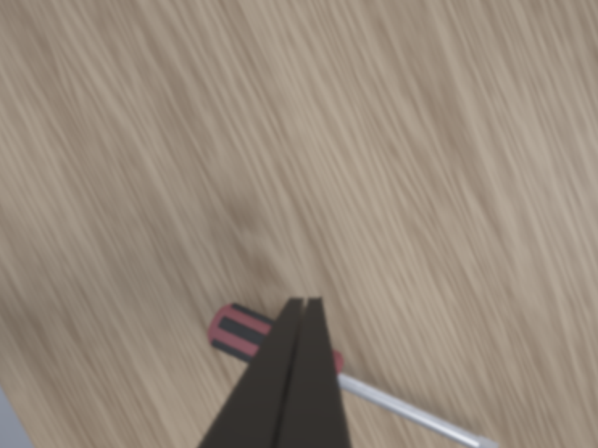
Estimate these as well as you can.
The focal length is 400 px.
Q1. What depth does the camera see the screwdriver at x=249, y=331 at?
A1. Its depth is about 20cm.

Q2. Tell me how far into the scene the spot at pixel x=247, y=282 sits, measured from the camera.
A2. About 22cm.

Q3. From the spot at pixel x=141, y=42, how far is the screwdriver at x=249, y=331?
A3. I get 15cm.

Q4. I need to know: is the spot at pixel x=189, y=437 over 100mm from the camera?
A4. yep

